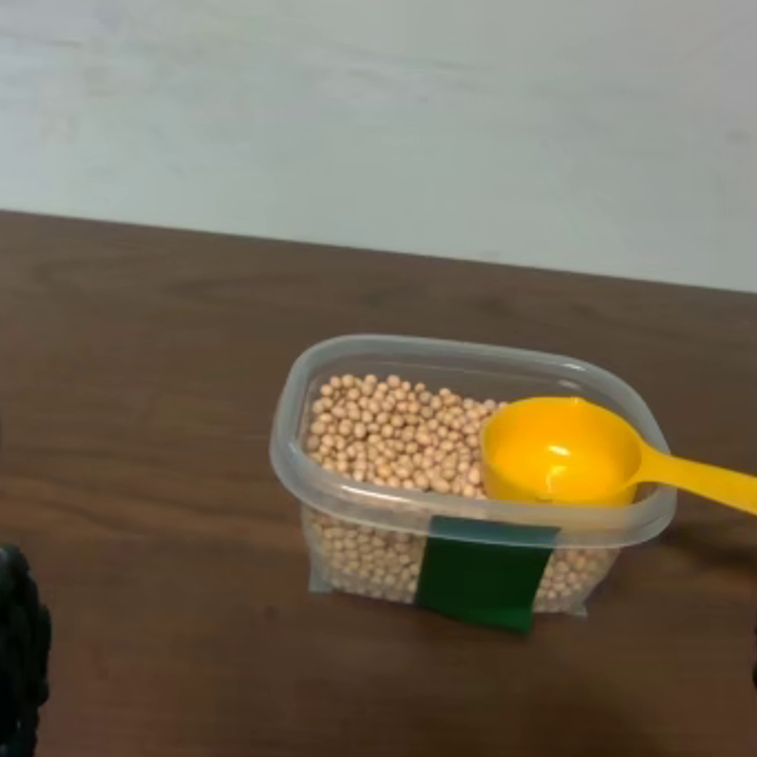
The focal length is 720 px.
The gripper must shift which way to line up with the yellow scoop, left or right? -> right
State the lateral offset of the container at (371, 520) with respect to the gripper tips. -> left by 0.2 inches
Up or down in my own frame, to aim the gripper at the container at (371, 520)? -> down
